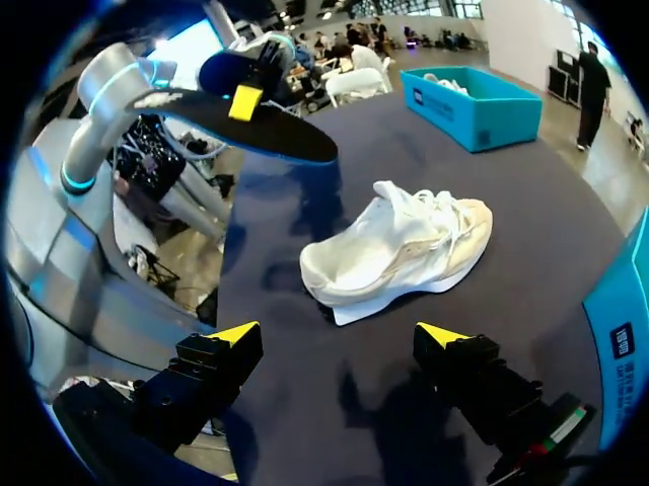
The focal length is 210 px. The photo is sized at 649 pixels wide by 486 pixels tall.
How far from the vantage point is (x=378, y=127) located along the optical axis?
0.57m

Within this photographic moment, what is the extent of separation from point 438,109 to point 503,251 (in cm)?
41.7

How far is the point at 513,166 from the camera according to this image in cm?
34.4

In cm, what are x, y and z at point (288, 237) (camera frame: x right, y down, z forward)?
(-10.1, -2.3, 42.0)

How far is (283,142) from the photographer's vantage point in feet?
0.55

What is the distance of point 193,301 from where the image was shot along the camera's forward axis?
1.48 metres

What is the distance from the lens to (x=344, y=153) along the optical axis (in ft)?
1.75

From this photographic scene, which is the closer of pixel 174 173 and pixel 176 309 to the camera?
pixel 176 309

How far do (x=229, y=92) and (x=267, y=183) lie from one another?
0.38 metres

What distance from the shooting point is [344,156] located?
52.5 cm

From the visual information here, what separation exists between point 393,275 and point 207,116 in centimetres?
24.2

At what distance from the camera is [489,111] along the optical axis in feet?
1.00

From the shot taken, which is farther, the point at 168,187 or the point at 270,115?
the point at 168,187

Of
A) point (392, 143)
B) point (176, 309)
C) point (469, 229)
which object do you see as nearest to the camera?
point (469, 229)

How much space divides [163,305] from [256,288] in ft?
1.50

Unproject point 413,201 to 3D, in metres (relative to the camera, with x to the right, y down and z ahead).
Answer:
(0.076, -0.048, 0.204)

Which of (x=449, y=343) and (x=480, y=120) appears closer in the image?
(x=449, y=343)

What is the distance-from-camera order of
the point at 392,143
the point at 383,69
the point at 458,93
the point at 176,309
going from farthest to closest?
the point at 383,69
the point at 176,309
the point at 392,143
the point at 458,93

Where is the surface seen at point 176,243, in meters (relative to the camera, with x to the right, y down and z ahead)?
(-2.023, -0.068, 2.113)

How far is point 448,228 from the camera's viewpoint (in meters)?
0.22

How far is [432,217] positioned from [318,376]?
0.833ft

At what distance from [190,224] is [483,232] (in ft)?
6.02

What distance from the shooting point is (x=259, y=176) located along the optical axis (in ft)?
2.00
